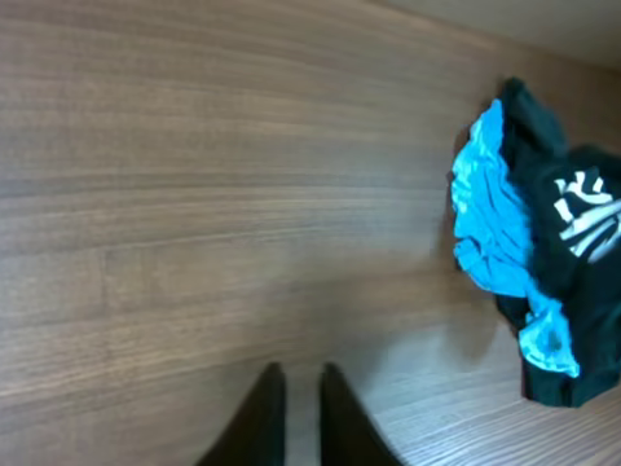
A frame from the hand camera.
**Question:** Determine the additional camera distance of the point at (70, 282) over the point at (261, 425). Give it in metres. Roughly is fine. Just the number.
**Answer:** 0.24

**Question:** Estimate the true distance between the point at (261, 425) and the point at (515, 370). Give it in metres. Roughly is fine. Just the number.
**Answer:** 0.55

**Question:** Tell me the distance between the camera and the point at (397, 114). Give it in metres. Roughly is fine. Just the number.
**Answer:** 0.50

